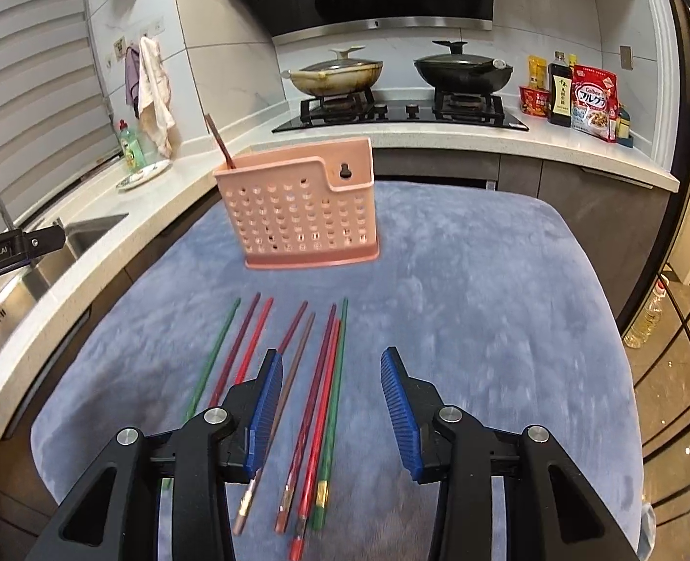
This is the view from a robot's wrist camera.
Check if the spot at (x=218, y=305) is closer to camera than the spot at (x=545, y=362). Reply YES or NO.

NO

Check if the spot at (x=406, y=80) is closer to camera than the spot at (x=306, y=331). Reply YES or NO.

NO

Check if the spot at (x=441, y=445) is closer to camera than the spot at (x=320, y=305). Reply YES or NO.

YES

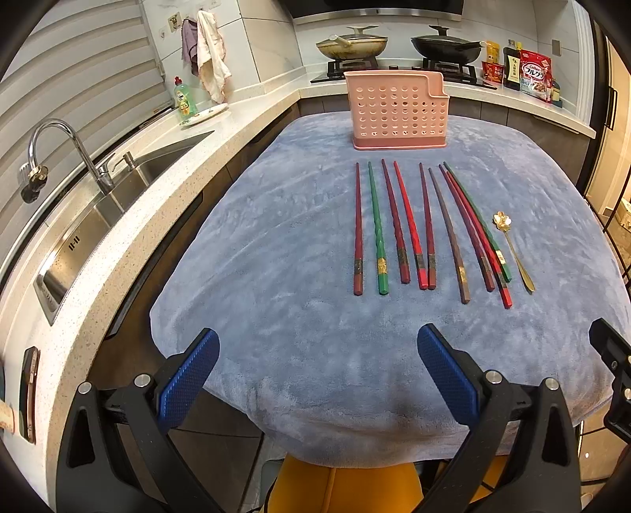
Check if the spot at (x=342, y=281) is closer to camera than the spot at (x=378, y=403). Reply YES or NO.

NO

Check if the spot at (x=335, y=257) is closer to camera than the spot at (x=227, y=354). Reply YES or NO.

NO

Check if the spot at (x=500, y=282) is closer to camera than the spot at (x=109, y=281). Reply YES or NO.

YES

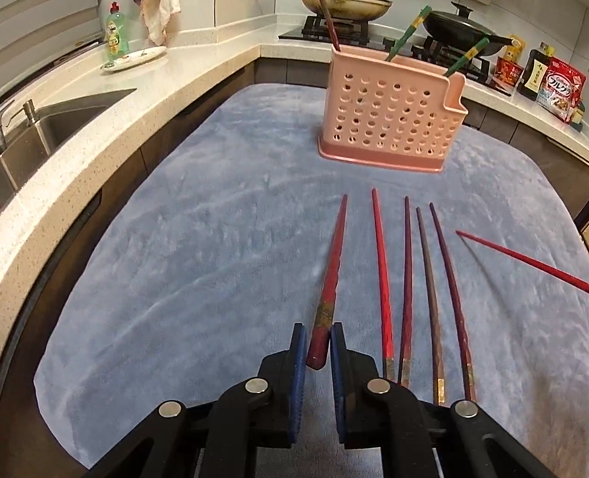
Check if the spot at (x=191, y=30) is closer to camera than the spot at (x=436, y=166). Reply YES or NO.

NO

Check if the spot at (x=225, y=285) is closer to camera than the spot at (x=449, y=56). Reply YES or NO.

YES

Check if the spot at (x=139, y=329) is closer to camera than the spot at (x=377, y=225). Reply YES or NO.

YES

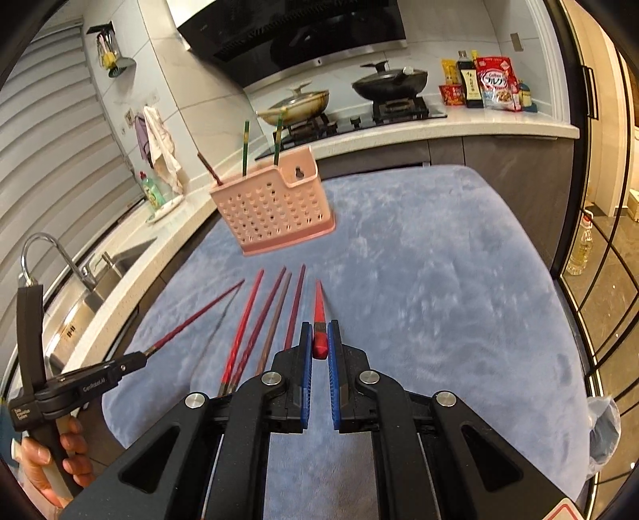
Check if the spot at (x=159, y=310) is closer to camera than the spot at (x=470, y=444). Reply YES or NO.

NO

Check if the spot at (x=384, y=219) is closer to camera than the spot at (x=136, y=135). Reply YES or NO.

YES

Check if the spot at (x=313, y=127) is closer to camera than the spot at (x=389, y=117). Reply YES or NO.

NO

